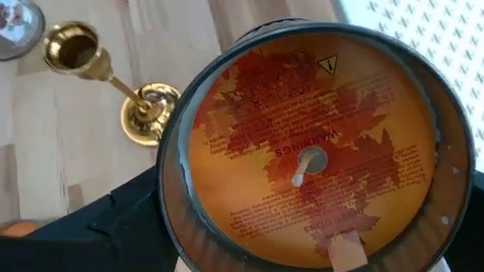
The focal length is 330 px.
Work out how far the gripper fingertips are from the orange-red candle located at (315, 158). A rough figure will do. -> Around 0.02 meters to the orange-red candle located at (315, 158).
